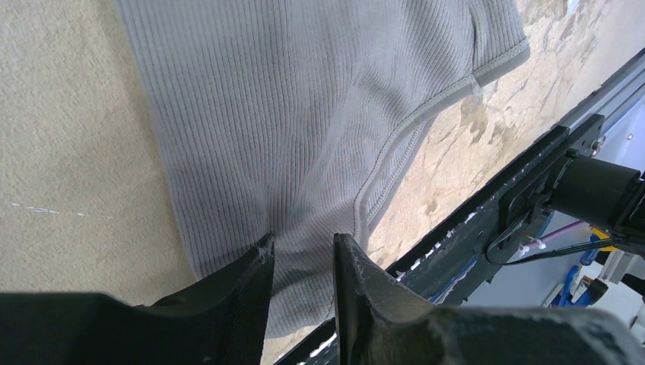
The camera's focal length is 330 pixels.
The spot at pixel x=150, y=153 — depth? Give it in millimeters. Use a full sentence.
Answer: The estimated depth of the spot at pixel x=150, y=153 from the camera is 106 mm.
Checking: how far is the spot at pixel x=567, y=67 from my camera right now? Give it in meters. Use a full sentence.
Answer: The spot at pixel x=567, y=67 sits 0.287 m from the camera.
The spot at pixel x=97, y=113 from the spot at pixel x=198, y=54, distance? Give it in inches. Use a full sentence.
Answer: The actual distance between the spot at pixel x=97, y=113 and the spot at pixel x=198, y=54 is close to 1.3 in.
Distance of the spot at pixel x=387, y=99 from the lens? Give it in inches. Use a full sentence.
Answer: The range from the camera to the spot at pixel x=387, y=99 is 6.4 in.
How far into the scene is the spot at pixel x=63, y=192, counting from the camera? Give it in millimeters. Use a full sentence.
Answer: From where the picture was taken, the spot at pixel x=63, y=192 is about 96 mm away.
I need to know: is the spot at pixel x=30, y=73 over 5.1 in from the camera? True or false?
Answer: False.
